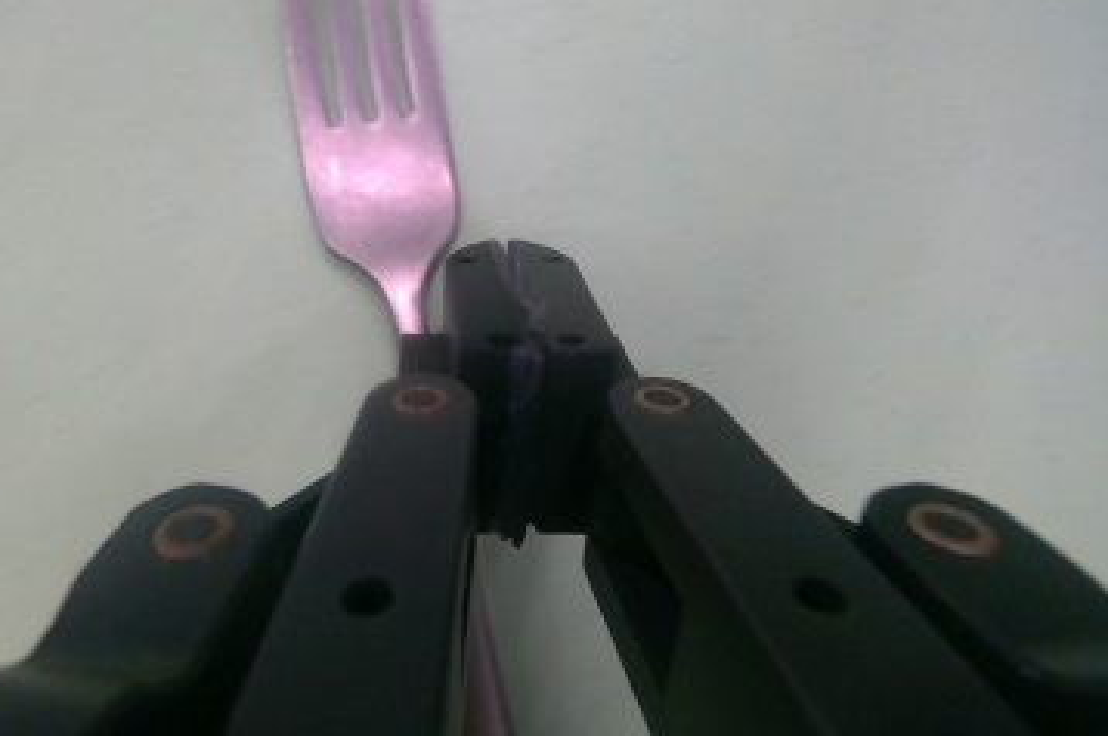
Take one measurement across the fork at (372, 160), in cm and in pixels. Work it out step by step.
True size: about 2.4 cm
Edge pixels: (303, 171), (450, 149)
Size in the image = sqrt((450 - 303)^2 + (171 - 149)^2) = 149 px
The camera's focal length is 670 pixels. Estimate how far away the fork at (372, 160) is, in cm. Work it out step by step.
Depth = focal length * true size / size in the image = 670 * 2.4 / 149 = 10.8 cm
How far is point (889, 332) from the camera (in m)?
0.120
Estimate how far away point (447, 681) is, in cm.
4.8
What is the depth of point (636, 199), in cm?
11.5
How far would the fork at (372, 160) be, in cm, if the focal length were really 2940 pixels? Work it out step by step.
Depth = focal length * true size / size in the image = 2940 * 2.4 / 149 = 47.4 cm
